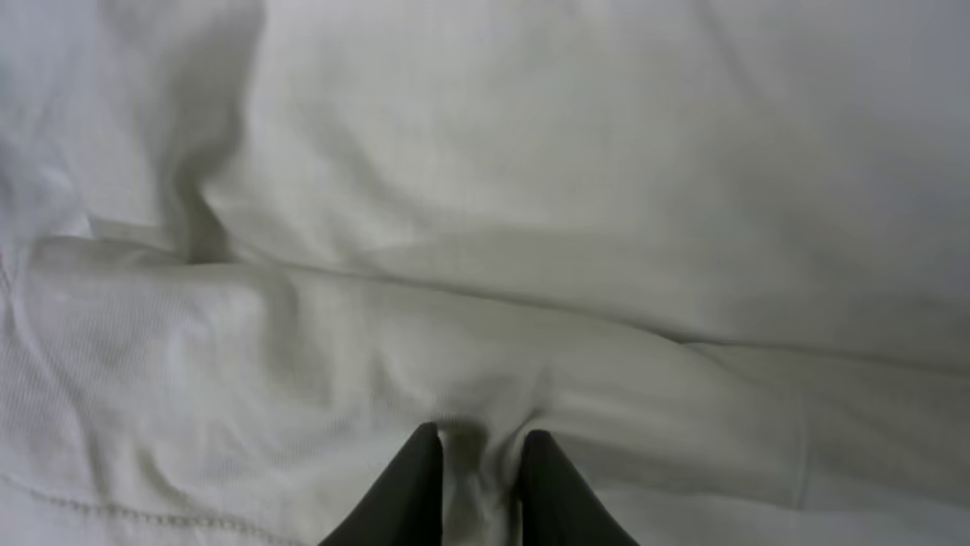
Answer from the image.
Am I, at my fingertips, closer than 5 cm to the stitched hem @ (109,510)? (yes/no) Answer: no
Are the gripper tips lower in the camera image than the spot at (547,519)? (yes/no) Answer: no
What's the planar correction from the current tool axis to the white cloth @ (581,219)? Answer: 2.2 cm right / 3.5 cm up
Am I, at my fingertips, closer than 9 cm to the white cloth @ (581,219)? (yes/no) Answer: yes
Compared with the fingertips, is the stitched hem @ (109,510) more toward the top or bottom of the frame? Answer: bottom
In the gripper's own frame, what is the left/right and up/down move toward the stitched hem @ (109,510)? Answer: 9.2 cm left / 3.3 cm down
